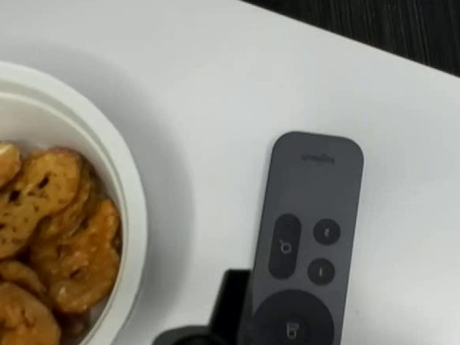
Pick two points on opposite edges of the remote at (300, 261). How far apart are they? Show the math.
Physical span ≈ 4.6 cm
Endpoints: (254, 255), (349, 269)
Apparent span = sqrt((349 - 254)^2 + (269 - 255)^2) = 96 px
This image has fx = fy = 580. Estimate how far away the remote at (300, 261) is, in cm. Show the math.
Distance = focal length * physical span / apparent span = 580 * 4.6 / 96 = 27.8 cm
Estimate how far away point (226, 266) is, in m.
0.284
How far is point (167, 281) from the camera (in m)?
0.282
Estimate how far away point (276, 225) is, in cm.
28.2
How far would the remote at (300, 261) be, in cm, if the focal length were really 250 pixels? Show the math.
Distance = focal length * physical span / apparent span = 250 * 4.6 / 96 = 12.0 cm
